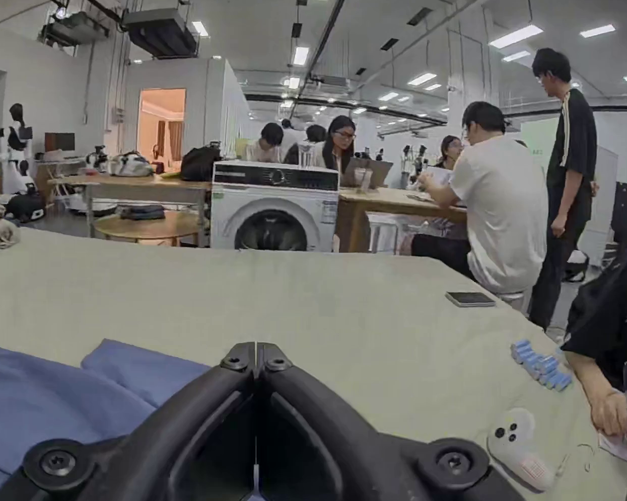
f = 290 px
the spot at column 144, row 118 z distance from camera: 5.3m
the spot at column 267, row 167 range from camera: 1.2m
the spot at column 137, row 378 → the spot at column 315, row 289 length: 0.5m
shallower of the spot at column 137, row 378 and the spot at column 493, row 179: the spot at column 137, row 378
